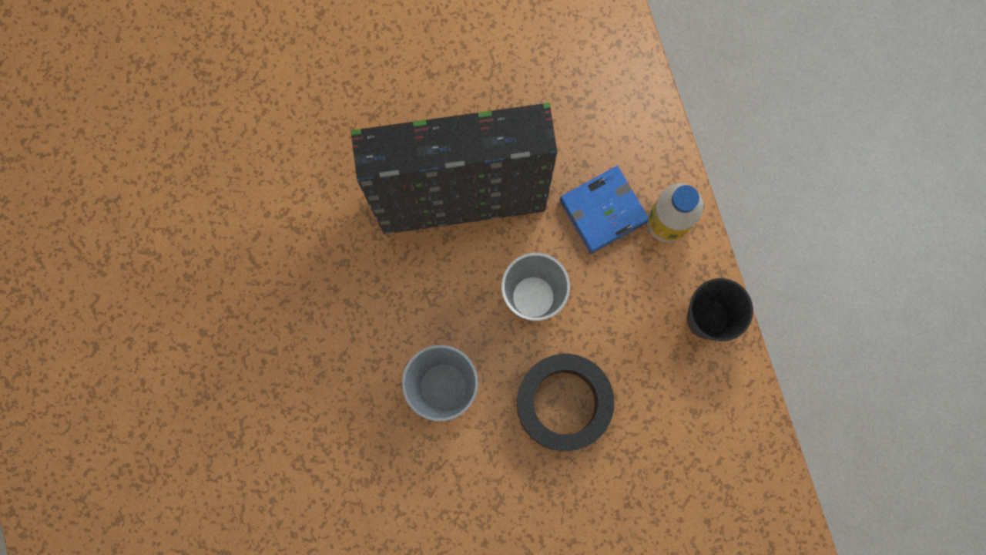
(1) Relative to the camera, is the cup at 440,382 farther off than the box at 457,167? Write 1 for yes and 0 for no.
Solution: 1
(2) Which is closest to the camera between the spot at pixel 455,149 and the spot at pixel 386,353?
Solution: spot at pixel 455,149
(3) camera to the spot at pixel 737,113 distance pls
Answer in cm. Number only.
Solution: 220
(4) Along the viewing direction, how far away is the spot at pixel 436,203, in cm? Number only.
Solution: 131
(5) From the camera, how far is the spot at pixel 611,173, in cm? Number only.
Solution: 142
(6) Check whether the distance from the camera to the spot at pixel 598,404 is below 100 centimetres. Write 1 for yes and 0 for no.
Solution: 0
